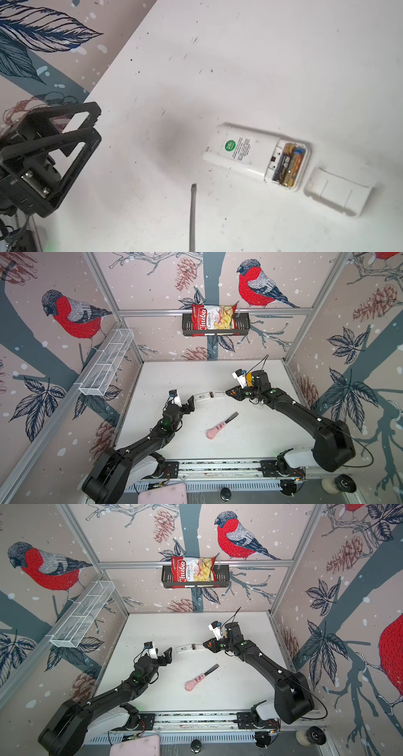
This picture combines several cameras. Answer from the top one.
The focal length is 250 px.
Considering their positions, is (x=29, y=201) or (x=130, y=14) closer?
(x=29, y=201)

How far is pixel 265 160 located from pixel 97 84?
1.658 ft

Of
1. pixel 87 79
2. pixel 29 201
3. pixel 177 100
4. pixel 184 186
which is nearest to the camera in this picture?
pixel 29 201

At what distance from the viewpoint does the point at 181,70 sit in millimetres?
483

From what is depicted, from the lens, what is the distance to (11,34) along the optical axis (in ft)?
1.82

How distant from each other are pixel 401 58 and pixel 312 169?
0.15 meters

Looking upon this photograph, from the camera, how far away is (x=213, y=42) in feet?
1.54

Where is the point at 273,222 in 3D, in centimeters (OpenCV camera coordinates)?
(8.0, 10.1, 27.0)

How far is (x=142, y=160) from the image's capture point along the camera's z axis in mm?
424

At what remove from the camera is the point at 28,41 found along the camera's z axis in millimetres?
580

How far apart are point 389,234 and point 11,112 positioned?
2.469 ft

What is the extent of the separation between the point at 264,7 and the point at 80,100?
52.8cm

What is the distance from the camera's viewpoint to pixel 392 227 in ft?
0.72

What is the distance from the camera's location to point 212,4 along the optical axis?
20.78 inches

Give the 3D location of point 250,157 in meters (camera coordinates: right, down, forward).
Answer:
(0.059, 0.036, 0.301)

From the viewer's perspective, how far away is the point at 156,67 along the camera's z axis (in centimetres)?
53.0

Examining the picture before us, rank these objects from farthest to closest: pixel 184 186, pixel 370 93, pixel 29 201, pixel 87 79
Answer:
pixel 87 79, pixel 184 186, pixel 370 93, pixel 29 201

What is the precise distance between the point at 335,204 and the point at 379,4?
9.79 inches

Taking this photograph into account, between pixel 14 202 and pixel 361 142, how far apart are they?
0.35 meters

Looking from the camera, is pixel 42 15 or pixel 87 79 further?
pixel 87 79

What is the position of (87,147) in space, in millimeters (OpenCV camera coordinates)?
(-110, 19, 235)

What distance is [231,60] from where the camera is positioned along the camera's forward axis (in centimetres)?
42.5

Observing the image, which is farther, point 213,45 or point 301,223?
point 213,45
